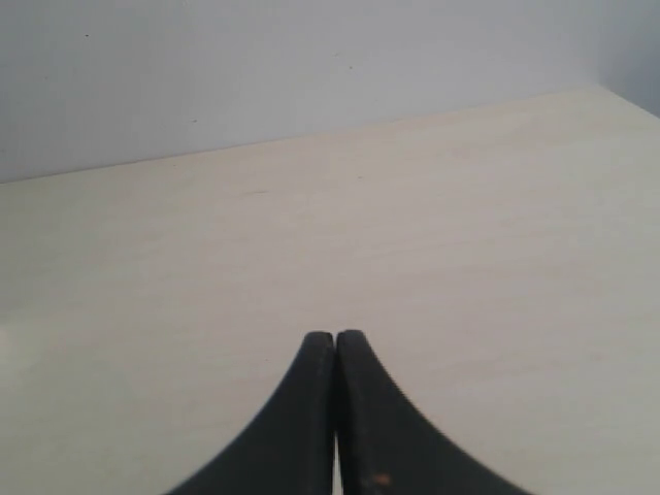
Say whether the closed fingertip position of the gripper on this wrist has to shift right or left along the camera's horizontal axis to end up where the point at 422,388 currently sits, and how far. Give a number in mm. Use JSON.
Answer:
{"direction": "right", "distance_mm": 58}

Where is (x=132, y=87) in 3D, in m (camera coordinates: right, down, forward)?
(-0.245, -0.177, 0.640)

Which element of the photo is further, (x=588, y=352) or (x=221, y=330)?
(x=221, y=330)

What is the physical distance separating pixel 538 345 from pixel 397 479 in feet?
1.020

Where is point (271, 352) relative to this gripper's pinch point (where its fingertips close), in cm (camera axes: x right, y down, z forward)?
(-4.3, 5.5, 24.6)

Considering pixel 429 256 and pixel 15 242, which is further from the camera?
pixel 15 242

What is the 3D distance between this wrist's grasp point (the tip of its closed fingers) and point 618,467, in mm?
228

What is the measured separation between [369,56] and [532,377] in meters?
0.455

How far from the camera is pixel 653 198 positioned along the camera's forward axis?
0.466 metres

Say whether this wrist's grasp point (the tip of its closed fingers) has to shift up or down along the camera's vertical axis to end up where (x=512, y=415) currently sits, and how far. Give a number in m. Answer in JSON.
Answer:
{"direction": "down", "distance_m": 0.076}

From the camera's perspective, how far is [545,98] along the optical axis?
69.5 centimetres

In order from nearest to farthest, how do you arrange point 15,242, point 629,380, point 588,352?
point 629,380
point 588,352
point 15,242

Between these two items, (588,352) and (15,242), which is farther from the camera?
(15,242)

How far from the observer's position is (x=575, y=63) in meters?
0.673

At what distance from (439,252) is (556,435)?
0.182 meters

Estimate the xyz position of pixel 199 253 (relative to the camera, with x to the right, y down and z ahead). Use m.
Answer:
(-0.123, 0.024, 0.484)

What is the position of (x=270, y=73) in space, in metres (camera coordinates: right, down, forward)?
(-0.073, -0.196, 0.645)

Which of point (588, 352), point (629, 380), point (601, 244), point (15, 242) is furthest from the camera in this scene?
point (15, 242)

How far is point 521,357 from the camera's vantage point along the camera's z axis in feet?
1.095

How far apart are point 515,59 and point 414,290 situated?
413mm

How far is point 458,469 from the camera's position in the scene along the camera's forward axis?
0.213 feet

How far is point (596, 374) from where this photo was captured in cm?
31.5

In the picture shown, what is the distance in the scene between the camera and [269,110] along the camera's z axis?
67.2 cm

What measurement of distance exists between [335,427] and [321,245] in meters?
0.367

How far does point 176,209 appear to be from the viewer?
562 millimetres

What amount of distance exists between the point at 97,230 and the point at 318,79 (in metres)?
0.321

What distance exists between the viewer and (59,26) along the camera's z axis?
1.944 ft
